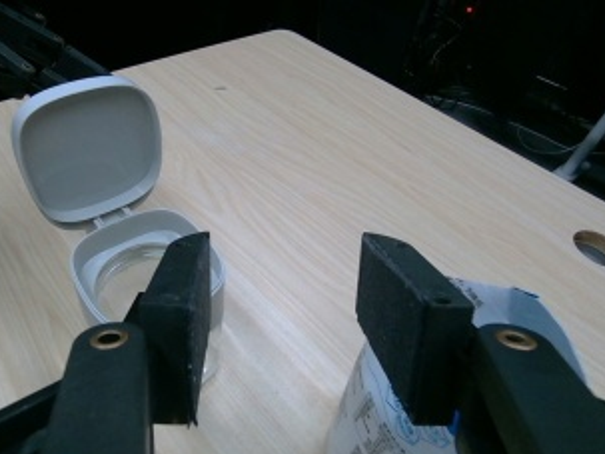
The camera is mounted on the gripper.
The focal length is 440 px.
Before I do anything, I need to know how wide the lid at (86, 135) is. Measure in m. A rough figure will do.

0.07m.

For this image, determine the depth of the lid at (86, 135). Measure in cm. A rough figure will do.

22cm.

